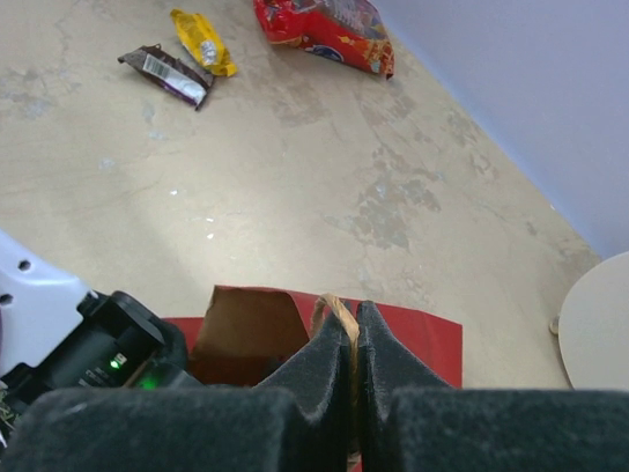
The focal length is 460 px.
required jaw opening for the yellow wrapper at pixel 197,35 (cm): 4.4
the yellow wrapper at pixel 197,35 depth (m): 0.610
